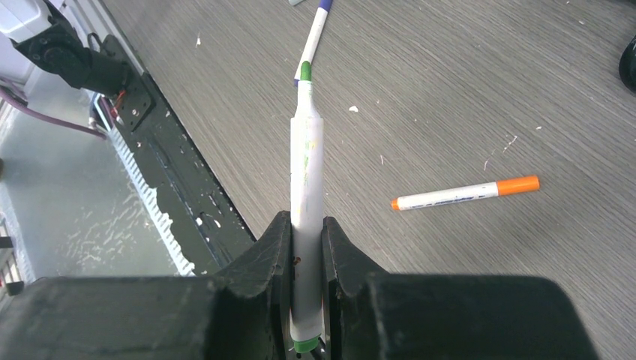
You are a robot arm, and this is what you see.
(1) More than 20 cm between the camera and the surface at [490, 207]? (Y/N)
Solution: Y
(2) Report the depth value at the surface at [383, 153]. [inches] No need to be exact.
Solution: 13 in
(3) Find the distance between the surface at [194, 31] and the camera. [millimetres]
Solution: 483 mm
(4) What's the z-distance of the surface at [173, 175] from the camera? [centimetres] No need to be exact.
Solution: 47 cm
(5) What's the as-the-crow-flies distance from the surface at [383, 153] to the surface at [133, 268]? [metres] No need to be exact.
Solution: 0.42 m
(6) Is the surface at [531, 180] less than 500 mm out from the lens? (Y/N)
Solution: Y
